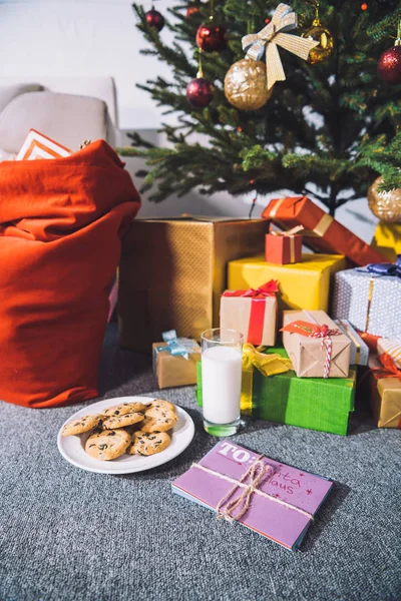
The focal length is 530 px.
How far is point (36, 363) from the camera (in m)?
0.955
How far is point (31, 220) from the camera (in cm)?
93.6
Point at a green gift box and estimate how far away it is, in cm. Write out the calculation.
Pixel: (301, 398)
Edge pixels: (198, 384), (353, 406)
Span in pixels = √((353 − 198)² + (406 − 384)²) = 157 px
Physical span ≈ 25.9 cm
Distance from the camera = focal length × physical span ÷ span in pixels = 530 × 25.9 ÷ 157 = 87.4 cm
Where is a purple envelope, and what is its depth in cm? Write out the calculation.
Pixel: (267, 496)
Edge pixels: (188, 470), (317, 510)
Span in pixels = √((317 − 188)² + (510 − 470)²) = 135 px
Physical span ≈ 18.4 cm
Distance from the camera = focal length × physical span ÷ span in pixels = 530 × 18.4 ÷ 135 = 72.2 cm
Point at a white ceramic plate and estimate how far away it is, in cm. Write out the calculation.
Pixel: (125, 460)
Edge pixels: (58, 448), (192, 437)
Span in pixels = √((192 − 58)² + (448 − 437)²) = 134 px
Physical span ≈ 19.8 cm
Distance from the camera = focal length × physical span ÷ span in pixels = 530 × 19.8 ÷ 134 = 78.3 cm
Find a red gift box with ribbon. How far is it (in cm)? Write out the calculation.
Pixel: (320, 229)
Edge pixels: (270, 201), (385, 260)
Span in pixels = √((385 − 270)² + (260 − 201)²) = 129 px
Physical span ≈ 28.4 cm
Distance from the camera = focal length × physical span ÷ span in pixels = 530 × 28.4 ÷ 129 = 116.7 cm
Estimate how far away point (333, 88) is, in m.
1.191
